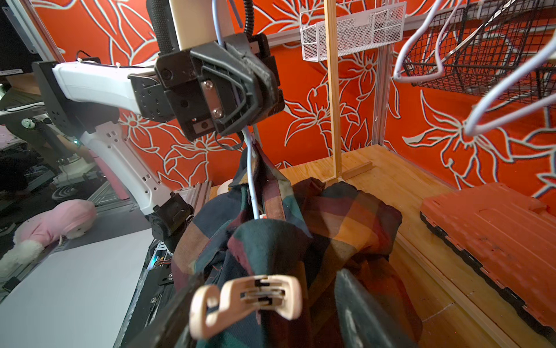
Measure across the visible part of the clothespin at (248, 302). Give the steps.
Real span ~ 4.3 cm
Endpoints: (189, 315), (301, 291)
Span in pixels = sqrt((301 - 189)**2 + (315 - 291)**2) = 115 px
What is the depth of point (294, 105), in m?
0.735
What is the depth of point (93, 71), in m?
0.299
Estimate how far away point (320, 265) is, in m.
0.212
